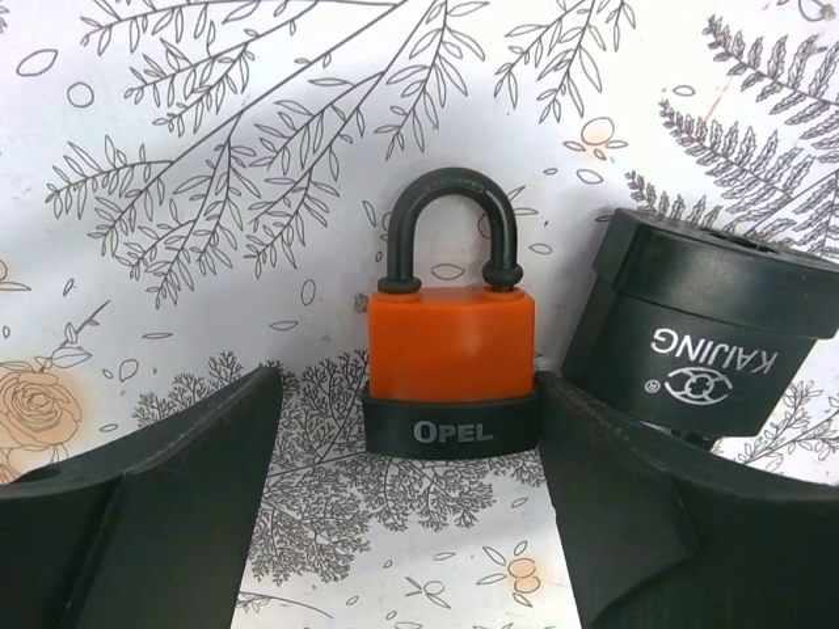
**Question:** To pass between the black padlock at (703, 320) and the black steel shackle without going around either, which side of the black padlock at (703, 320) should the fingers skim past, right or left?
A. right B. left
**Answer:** B.

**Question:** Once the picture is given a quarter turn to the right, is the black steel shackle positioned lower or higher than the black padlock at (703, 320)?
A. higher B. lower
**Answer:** A.

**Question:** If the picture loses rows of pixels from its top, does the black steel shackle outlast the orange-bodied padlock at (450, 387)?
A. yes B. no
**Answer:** B.

